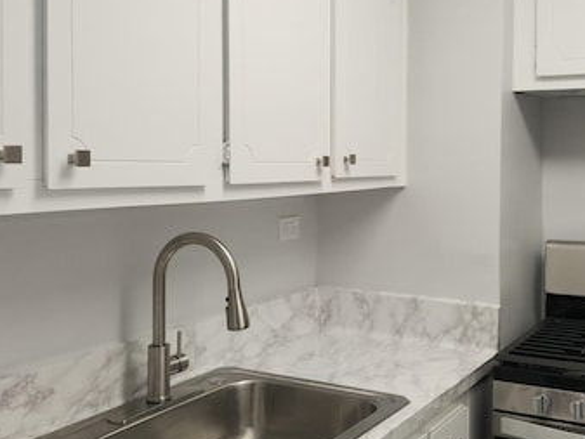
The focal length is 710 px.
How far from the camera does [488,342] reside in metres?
2.12

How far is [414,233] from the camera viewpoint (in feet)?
7.42

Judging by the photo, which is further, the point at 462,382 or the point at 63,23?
the point at 462,382

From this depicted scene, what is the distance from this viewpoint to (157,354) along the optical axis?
5.55 ft

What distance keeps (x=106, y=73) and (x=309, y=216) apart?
4.18ft

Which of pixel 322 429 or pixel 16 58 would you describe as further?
pixel 322 429

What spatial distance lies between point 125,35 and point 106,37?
0.04 meters

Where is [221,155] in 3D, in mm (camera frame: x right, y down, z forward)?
(-146, -136, 1527)

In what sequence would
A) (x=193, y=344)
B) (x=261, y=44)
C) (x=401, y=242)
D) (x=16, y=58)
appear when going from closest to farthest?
(x=16, y=58) → (x=261, y=44) → (x=193, y=344) → (x=401, y=242)

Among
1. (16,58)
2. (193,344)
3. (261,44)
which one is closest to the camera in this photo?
(16,58)

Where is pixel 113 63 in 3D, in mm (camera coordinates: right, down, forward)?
(-304, -270, 1263)

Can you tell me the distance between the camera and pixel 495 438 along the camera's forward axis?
1.93 metres

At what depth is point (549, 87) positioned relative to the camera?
212 centimetres

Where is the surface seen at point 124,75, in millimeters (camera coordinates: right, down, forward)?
(-291, -254, 1284)

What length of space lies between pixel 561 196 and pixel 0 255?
1.82 meters

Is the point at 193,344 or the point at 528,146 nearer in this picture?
the point at 193,344

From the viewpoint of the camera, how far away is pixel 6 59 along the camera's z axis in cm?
110

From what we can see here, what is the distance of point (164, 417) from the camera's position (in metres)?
1.69

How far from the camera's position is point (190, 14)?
1.42 m

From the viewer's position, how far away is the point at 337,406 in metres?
1.76

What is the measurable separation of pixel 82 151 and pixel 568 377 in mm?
1308

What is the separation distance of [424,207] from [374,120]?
348 mm

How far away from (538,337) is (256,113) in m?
1.16
